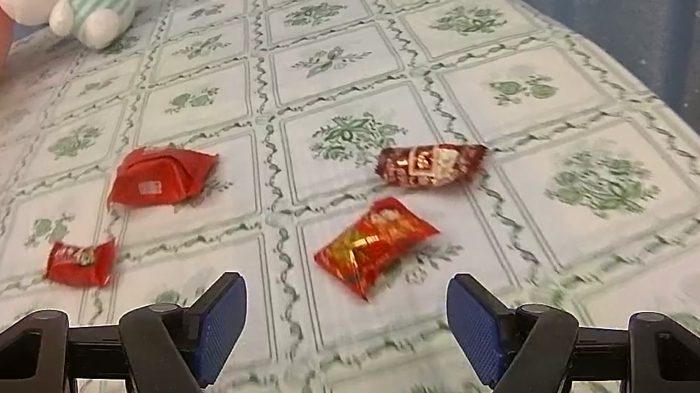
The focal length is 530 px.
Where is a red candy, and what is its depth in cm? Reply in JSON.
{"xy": [375, 246], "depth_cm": 21.4}
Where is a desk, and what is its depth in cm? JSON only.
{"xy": [594, 108], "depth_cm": 26.5}
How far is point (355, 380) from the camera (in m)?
0.183
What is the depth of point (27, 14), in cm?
43.8
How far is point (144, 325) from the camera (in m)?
0.085
